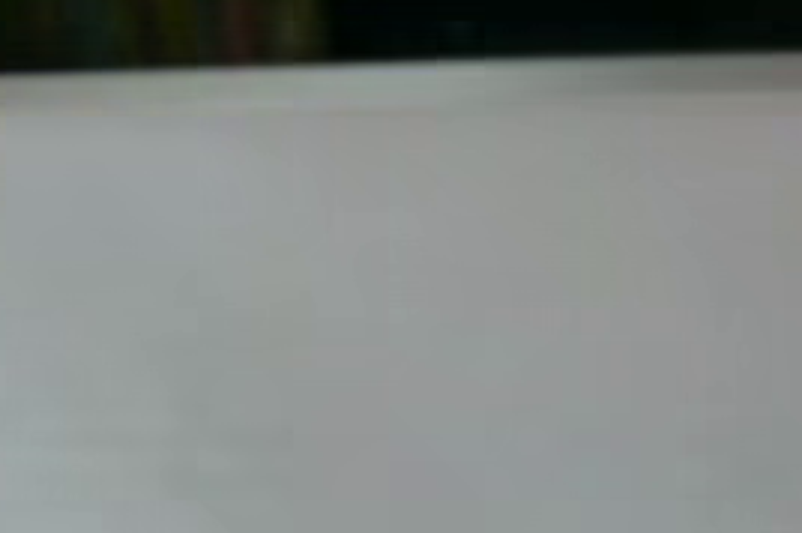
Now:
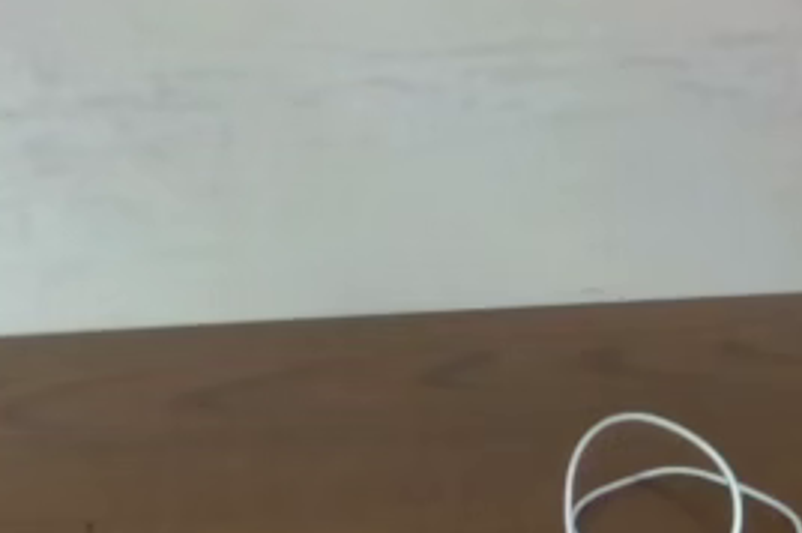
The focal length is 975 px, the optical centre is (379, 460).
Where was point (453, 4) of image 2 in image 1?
[549, 388]
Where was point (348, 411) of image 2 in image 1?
out of view
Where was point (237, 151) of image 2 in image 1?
[350, 487]
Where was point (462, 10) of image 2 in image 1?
[556, 393]
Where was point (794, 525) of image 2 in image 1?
out of view
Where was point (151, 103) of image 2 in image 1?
[280, 442]
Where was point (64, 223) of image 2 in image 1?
[189, 531]
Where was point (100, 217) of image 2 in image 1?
[221, 529]
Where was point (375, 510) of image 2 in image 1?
out of view
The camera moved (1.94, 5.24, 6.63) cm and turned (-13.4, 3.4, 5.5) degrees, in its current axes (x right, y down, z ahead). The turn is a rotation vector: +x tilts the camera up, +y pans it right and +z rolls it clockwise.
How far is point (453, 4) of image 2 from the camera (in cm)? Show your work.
Match in image 1: (549, 388)
Lens distortion: small
Without the rotation = (549, 388) rotated by (13.4, -3.4, -5.5) degrees = (477, 138)
Shift in y = 138 − 4 = 134 px
Pixels from centre = 138 − 460 = -322 px
Depth = (focal length × move down − pixels from centre × move ahead) / shift = (975 × 5.24 − (-322) × 6.63) / 134 = (5109 − (-2134.86)) / 134 = 7243.86 / 134 = 54.1 cm
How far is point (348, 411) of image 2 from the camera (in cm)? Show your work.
Match in image 1: out of view, so can't triangulate
Depth by eye ≈ 50.7 cm
